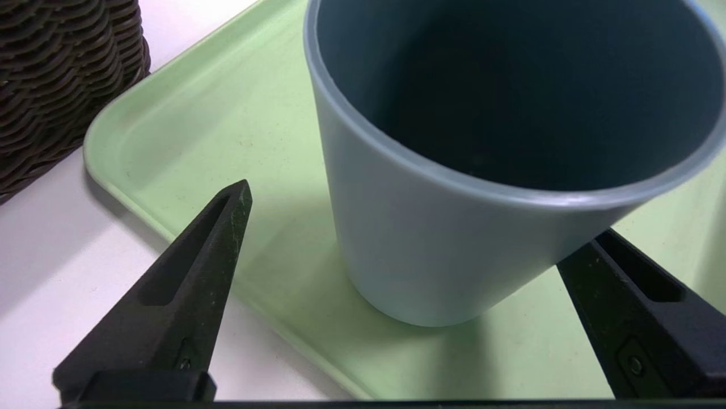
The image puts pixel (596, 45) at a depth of 3.4 inches.
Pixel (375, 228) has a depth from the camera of 2.9 inches.
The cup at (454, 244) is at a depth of 2.5 inches.
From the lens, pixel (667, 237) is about 6.3 inches away.
